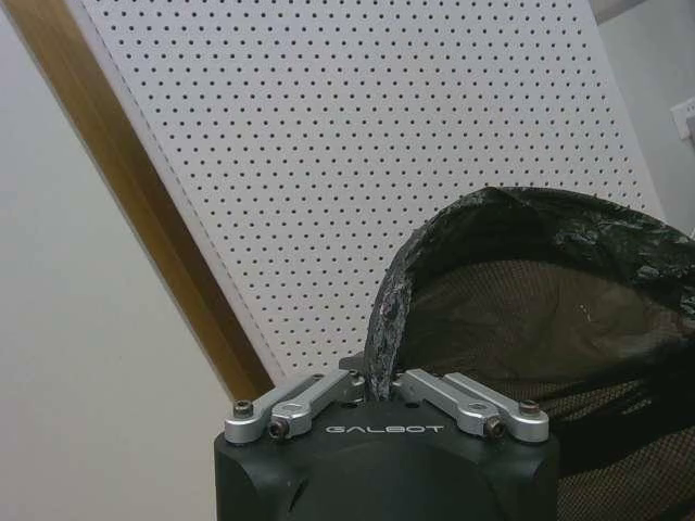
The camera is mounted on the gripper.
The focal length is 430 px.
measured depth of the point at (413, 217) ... 511mm.
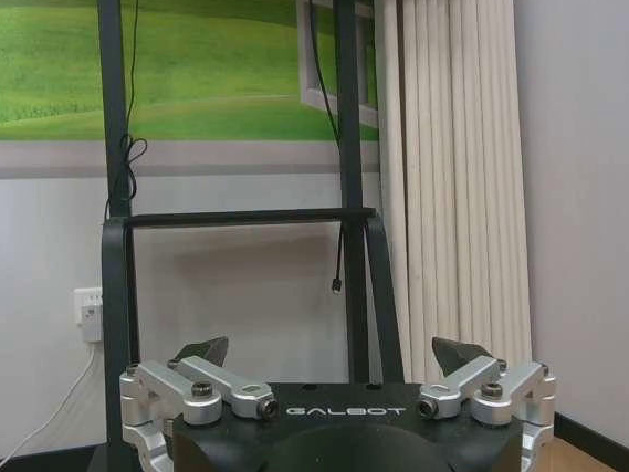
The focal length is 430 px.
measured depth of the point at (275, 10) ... 1099mm.
